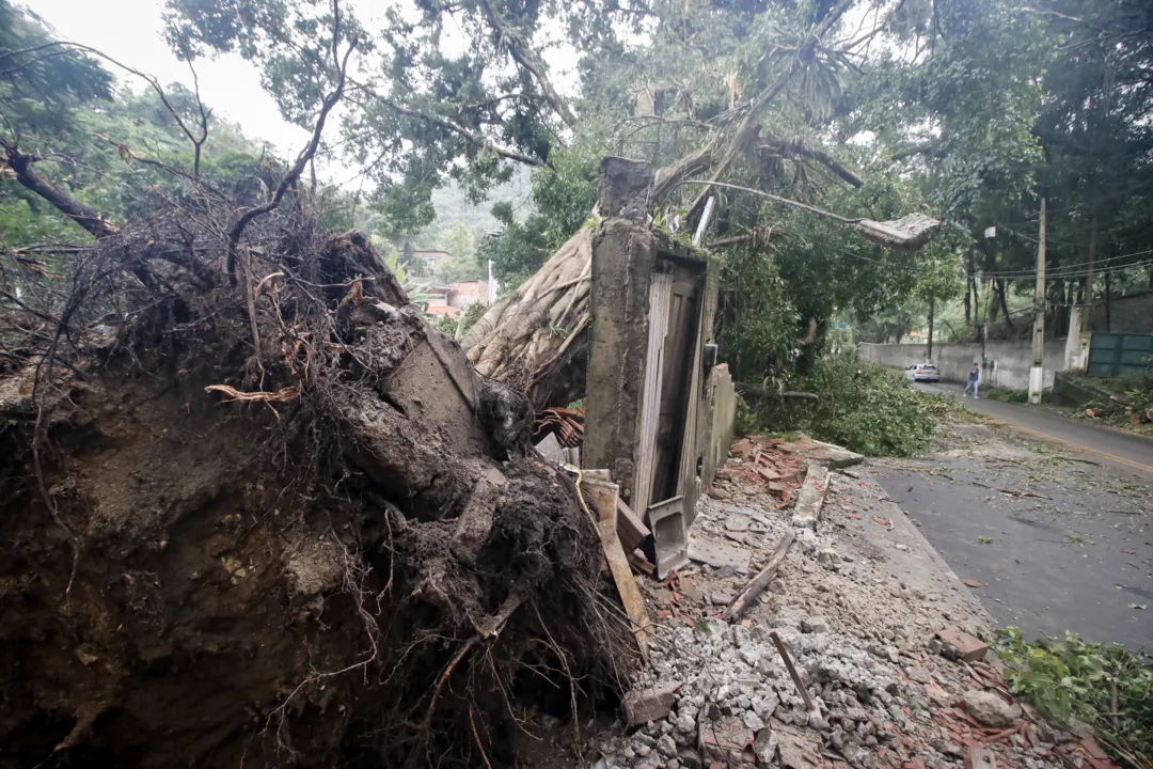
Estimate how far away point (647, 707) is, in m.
2.451
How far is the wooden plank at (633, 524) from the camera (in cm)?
327.5
